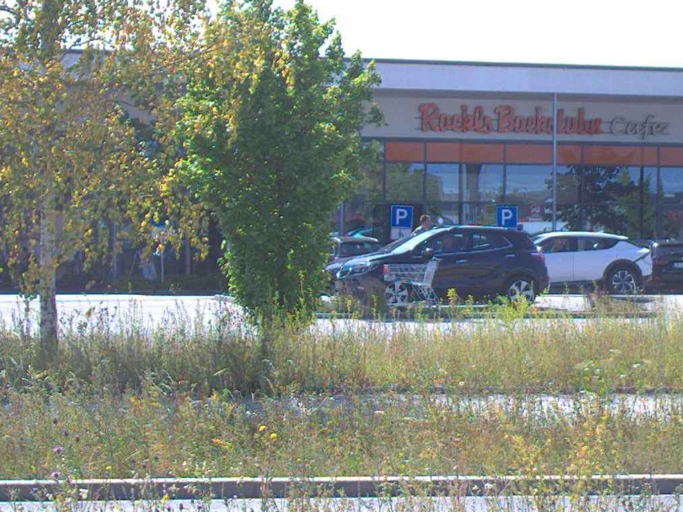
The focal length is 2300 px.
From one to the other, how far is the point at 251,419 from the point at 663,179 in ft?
204

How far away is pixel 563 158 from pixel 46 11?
51.4 m

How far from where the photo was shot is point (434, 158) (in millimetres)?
69834

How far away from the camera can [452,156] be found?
70.2 metres

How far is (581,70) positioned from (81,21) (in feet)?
155

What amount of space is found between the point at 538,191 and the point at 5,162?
44.3 meters

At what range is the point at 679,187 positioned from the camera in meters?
71.9

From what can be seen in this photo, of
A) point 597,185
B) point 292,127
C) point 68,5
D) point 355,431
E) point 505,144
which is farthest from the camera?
point 597,185

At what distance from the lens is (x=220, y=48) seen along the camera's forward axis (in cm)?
2180

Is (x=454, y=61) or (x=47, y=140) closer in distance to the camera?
(x=47, y=140)

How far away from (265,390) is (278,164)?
11.1m

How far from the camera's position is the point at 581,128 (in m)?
70.9

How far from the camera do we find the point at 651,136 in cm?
7161

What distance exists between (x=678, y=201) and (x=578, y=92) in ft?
23.9

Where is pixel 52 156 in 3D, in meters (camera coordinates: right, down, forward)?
(-2.55, -0.87, 20.46)

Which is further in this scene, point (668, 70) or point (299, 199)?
point (668, 70)

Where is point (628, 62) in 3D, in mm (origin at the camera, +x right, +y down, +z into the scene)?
(8298, -5574, 66550)

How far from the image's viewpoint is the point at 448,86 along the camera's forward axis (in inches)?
2581

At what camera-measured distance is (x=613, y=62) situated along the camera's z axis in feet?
218

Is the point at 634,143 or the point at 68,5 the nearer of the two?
the point at 68,5

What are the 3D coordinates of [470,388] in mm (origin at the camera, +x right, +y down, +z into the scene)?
(901, 920, 16060)

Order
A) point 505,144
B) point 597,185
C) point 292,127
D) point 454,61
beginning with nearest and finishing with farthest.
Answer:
point 292,127 → point 454,61 → point 505,144 → point 597,185

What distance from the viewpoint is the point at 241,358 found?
1899cm
